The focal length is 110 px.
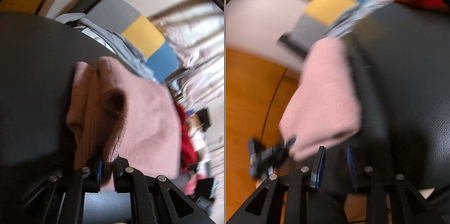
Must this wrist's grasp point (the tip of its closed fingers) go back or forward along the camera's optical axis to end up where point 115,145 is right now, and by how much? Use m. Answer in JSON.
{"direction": "back", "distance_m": 0.032}

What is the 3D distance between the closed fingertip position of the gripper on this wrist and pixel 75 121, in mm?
53

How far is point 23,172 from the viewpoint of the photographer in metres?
0.07

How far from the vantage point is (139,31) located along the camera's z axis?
0.75 metres

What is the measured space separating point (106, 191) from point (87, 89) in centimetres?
16.9

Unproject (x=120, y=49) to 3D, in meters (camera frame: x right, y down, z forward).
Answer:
(0.072, -0.480, 0.703)

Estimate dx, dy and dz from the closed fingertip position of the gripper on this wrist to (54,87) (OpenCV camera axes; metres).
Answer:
(-0.085, -0.085, 0.022)

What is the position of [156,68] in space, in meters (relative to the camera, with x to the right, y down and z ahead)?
(0.498, -0.491, 1.036)

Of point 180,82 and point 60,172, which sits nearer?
point 60,172

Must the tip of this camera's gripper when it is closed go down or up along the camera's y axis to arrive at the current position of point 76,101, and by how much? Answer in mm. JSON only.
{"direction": "up", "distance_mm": 59}

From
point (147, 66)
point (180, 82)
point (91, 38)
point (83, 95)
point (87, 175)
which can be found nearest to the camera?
point (87, 175)

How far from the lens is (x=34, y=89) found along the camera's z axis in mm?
123

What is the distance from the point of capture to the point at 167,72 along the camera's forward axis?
3.552ft

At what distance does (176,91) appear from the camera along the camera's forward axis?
1436 millimetres

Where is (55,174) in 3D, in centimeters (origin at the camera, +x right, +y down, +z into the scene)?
(-6.8, 7.5, 9.6)

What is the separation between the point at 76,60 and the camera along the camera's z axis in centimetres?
21.4

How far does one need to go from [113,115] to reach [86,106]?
4.4 centimetres

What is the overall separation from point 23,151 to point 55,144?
0.05m

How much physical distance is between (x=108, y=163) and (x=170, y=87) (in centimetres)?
166.4

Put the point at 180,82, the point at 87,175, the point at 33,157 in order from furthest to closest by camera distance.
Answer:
the point at 180,82, the point at 33,157, the point at 87,175

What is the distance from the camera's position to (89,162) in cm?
8.3

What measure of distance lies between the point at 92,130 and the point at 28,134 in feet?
0.27

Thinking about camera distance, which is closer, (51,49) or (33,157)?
(33,157)

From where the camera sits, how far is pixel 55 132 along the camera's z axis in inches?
4.81

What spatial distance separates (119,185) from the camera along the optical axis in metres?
0.06

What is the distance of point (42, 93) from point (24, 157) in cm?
9.3
